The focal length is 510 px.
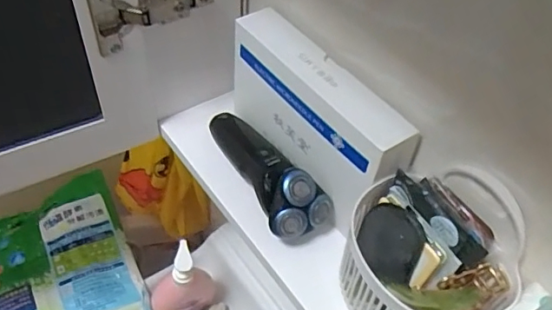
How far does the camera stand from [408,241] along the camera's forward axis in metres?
0.352

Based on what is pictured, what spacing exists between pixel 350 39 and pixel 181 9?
0.144 metres

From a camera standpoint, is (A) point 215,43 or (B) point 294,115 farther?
(A) point 215,43

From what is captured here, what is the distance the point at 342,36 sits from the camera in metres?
0.433

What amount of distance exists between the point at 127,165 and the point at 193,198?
0.123 metres

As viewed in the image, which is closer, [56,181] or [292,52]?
[292,52]

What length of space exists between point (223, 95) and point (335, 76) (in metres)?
0.173

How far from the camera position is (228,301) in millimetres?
748

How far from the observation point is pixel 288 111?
0.434 metres

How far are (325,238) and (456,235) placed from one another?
0.132 m

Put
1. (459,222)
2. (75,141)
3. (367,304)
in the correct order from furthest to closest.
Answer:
(75,141) → (367,304) → (459,222)

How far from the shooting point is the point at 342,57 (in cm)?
44.3

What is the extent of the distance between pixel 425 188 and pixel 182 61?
264 mm

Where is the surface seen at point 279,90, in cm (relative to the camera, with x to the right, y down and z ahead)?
(0.3, -5.4, 43.3)

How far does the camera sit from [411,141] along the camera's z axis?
376 mm

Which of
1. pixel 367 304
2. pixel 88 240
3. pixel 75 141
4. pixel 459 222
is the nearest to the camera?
pixel 459 222

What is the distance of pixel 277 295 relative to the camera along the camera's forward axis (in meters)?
0.735

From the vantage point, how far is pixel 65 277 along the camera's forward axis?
70.0 centimetres

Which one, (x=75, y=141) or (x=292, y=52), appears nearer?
(x=292, y=52)

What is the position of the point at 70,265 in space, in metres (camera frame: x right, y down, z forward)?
(-0.293, 0.157, 0.714)

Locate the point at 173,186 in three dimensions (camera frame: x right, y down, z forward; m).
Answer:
(-0.163, 0.050, 0.801)

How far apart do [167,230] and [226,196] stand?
42.9cm

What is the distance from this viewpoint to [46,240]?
73.5 centimetres
